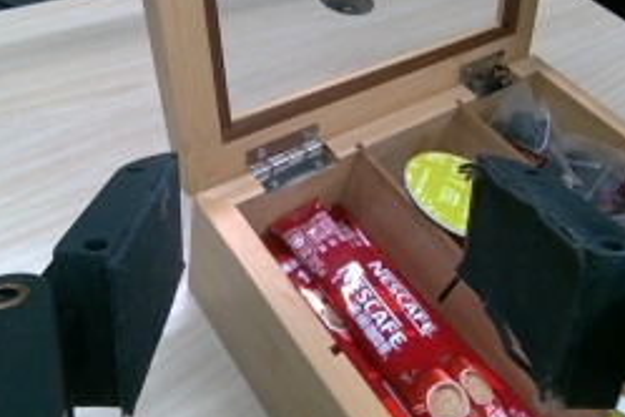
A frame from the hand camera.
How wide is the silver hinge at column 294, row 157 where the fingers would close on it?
18 mm

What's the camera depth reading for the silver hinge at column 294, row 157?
238 mm

